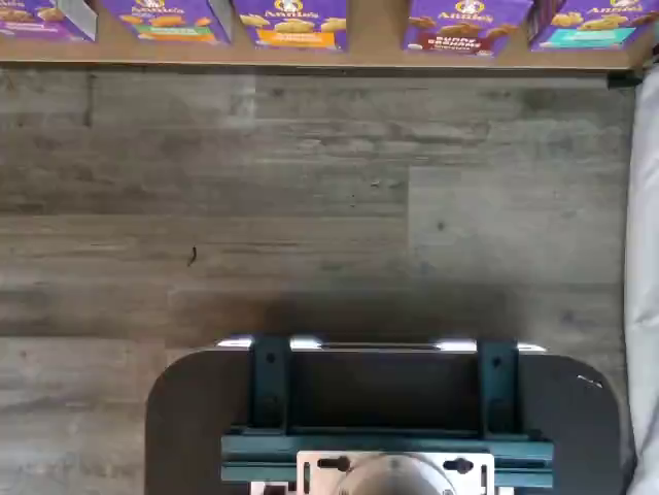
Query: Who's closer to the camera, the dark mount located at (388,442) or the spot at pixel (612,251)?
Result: dark mount located at (388,442)
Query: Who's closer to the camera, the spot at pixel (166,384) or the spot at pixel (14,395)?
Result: spot at pixel (166,384)
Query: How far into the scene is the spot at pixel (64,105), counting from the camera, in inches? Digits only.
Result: 39.8
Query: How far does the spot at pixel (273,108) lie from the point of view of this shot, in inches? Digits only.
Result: 39.4
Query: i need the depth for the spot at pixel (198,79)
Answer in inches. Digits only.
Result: 39.5
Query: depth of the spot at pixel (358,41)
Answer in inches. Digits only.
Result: 36.4
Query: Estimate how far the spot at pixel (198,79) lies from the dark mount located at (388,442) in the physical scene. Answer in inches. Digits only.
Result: 26.8
